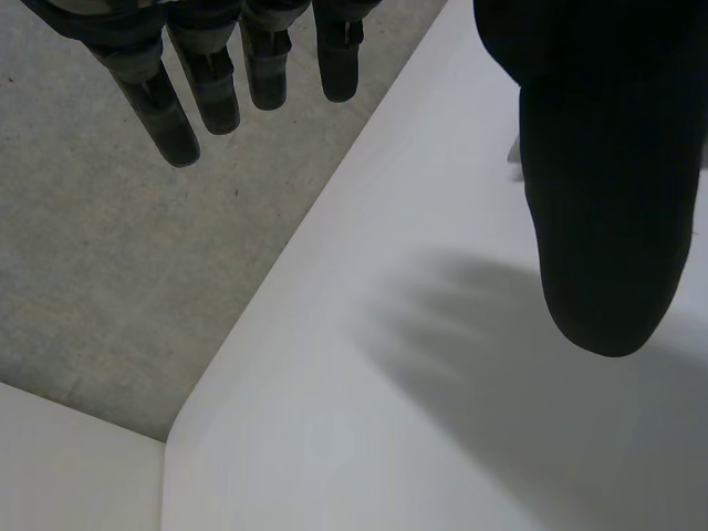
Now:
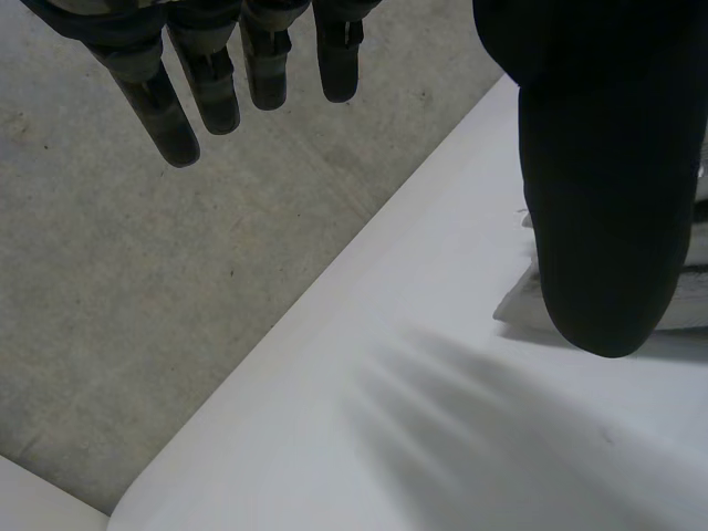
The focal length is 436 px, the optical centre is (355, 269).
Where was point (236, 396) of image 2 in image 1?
[264, 312]
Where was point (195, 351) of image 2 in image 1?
[214, 277]
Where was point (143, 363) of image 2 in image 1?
[165, 296]
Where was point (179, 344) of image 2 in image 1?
[197, 273]
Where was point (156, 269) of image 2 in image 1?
[158, 199]
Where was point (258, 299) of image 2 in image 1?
[268, 216]
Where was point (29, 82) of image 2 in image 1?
out of view
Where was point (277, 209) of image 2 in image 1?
[271, 118]
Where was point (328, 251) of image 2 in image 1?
[331, 157]
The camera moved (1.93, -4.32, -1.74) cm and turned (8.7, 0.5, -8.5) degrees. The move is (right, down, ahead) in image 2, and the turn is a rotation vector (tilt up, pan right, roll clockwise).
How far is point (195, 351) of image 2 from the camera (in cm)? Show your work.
Same point in image 1: (214, 277)
Lens distortion: small
Without the rotation = (214, 277) rotated by (-8.7, -0.5, 8.5) degrees = (204, 322)
Shift in y = 322 - 351 = -29 px
Pixels from centre = 322 - 269 = 53 px
Depth = (focal length * move down - pixels from centre * move ahead) / shift = (436 * (-4.32) - 53 * (-1.74)) / (-29) = (-1883.52 - (-92.22)) / (-29) = -1791.3 / (-29) = 61.8 cm
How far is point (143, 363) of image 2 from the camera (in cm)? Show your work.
Same point in image 1: (165, 296)
Lens distortion: small
Without the rotation = (165, 296) rotated by (-8.7, -0.5, 8.5) degrees = (150, 334)
Shift in y = 334 - 363 = -29 px
Pixels from centre = 334 - 269 = 65 px
Depth = (focal length * move down - pixels from centre * move ahead) / shift = (436 * (-4.32) - 65 * (-1.74)) / (-29) = (-1883.52 - (-113.1)) / (-29) = -1770.42 / (-29) = 61.0 cm
